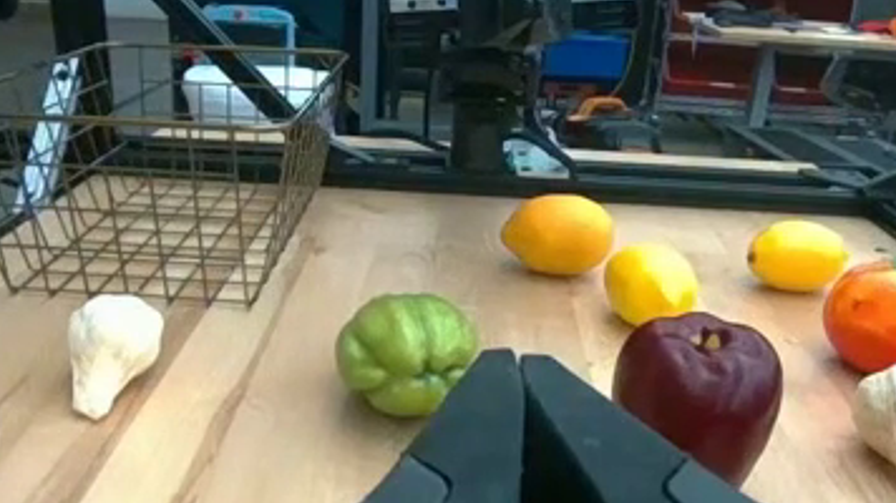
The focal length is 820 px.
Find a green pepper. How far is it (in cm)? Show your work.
Position in the image: (408, 343)
Edges: (367, 398), (441, 300)
Size in the image = sqrt((441 - 367)**2 + (398 - 300)**2) = 123 px
True size ~ 6.1 cm
Depth = focal length * true size / size in the image = 820 * 6.1 / 123 = 40.7 cm
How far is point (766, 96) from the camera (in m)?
3.364
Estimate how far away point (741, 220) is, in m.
0.738
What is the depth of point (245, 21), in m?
2.374
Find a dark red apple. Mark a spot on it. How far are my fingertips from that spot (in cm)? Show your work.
Where the fingertips would meet: pixel (527, 384), depth ~ 10.9 cm
Dark red apple: pixel (700, 365), depth ~ 33.1 cm
Forward = object depth - fingertip depth = 33.1 - 10.9 = 22.2 cm
Right of the fingertips ~ 9.2 cm
Down from the fingertips ~ 3.1 cm
Straight-line distance = sqrt(forward**2 + right**2 + down**2) = sqrt(22.2**2 + 9.2**2 + 3.1**2) = 24.2 cm
